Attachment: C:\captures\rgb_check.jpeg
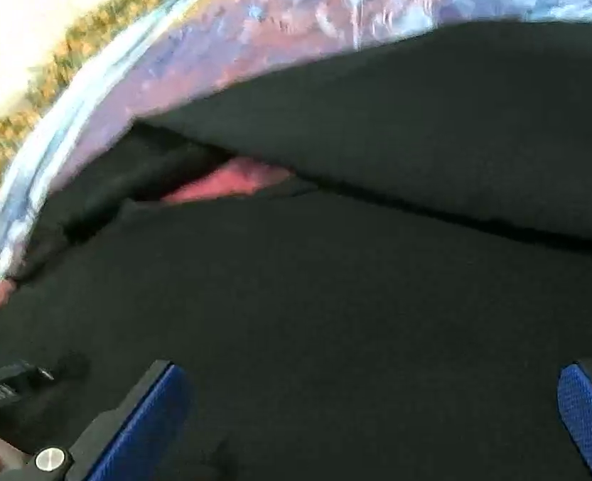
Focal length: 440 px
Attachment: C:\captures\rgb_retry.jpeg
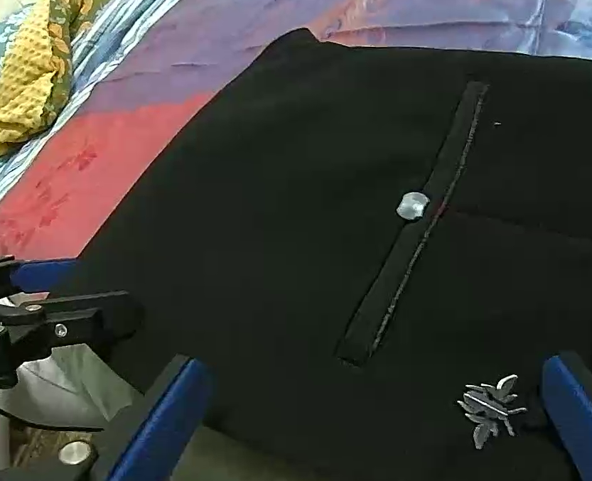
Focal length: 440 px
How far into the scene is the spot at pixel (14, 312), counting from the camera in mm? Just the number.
141
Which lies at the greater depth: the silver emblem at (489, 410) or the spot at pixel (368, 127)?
spot at pixel (368, 127)
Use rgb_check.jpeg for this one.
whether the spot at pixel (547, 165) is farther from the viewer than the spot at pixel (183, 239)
no
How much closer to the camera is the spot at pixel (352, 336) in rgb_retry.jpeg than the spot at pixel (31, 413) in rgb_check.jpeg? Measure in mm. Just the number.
127
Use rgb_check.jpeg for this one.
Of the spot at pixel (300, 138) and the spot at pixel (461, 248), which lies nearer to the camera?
spot at pixel (461, 248)
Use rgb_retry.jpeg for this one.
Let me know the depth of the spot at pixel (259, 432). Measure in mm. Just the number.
126
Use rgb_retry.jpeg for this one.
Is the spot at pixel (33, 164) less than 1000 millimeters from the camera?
yes
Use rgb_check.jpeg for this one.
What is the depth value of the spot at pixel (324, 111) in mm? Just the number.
238
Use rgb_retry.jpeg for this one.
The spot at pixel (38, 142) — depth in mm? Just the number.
633
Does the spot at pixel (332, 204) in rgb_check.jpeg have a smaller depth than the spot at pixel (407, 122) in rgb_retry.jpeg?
no
